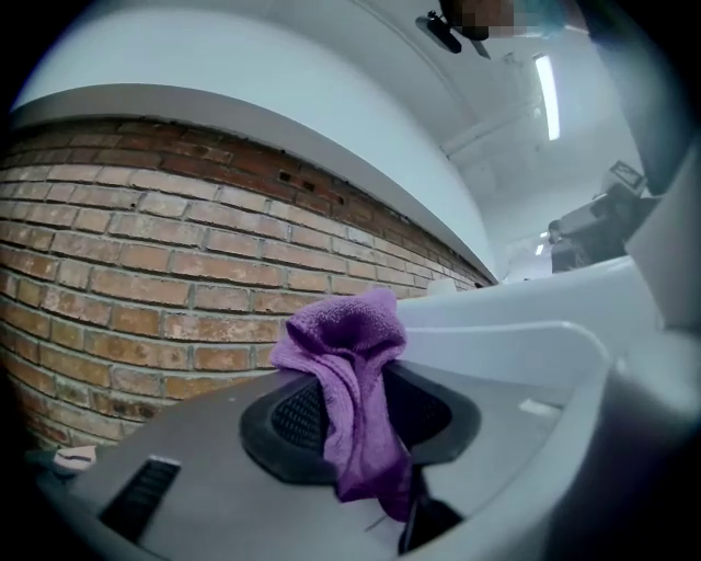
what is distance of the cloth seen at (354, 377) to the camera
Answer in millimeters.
86
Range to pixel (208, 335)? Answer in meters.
0.247
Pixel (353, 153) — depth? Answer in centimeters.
40.3
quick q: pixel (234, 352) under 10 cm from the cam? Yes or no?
no
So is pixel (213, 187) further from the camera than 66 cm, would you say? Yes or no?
no
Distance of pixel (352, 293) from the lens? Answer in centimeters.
48.3
